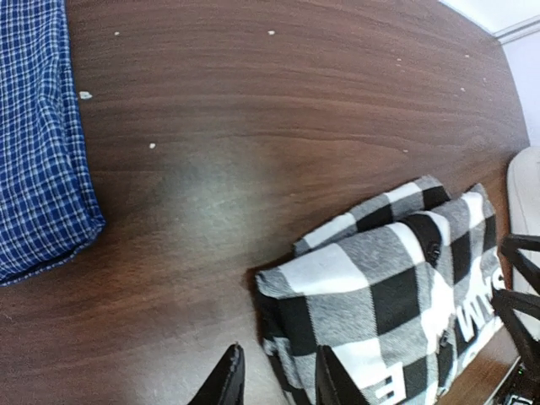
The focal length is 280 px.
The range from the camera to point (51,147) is 0.099 m.
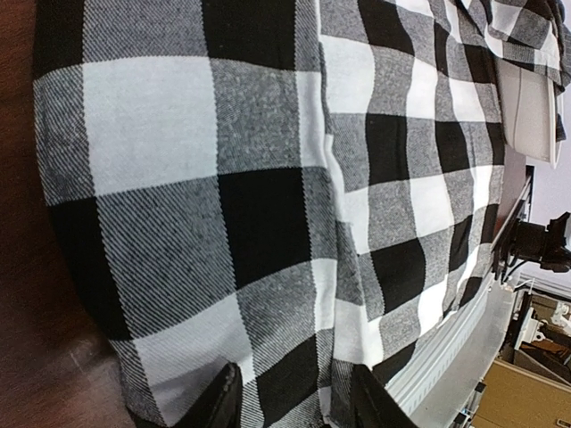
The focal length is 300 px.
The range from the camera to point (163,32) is 0.071 m.
